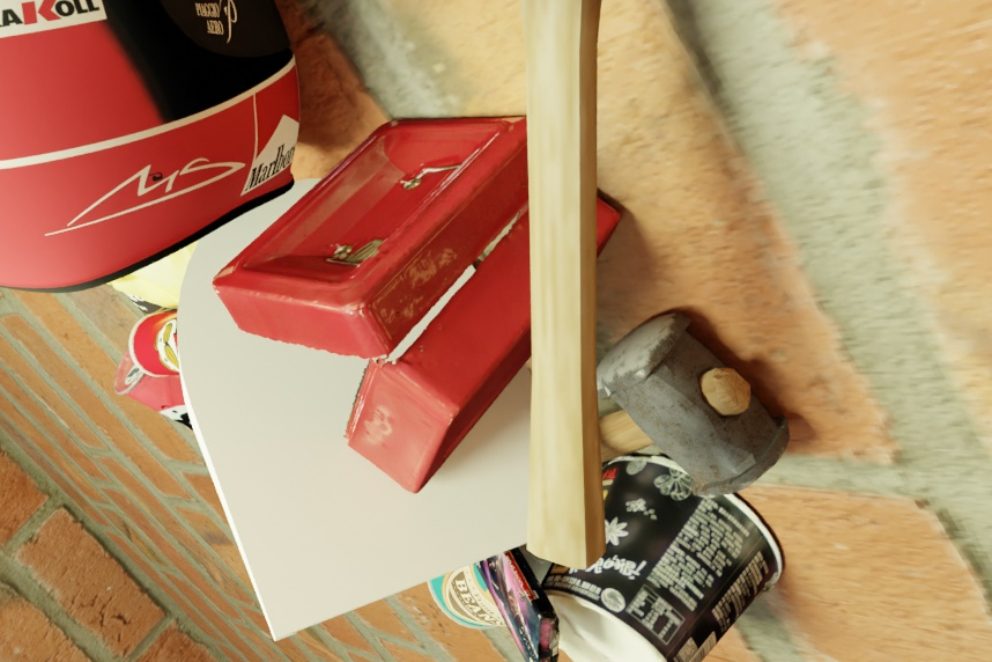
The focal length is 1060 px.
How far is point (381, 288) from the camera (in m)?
0.483
